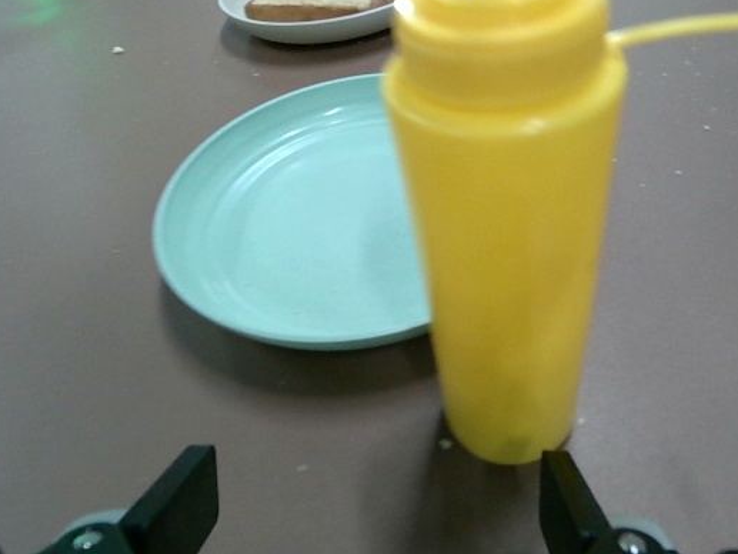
### Which direction and how far sideways to align the fingertips with the bottle at pixel (504, 80)?
Right by 24 mm

### Given the gripper's current pointing direction, how far ahead of the fingertips is the mint-green plate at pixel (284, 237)?
118 mm

### how far left-right is the mint-green plate relative to the hand
Left by 55 mm

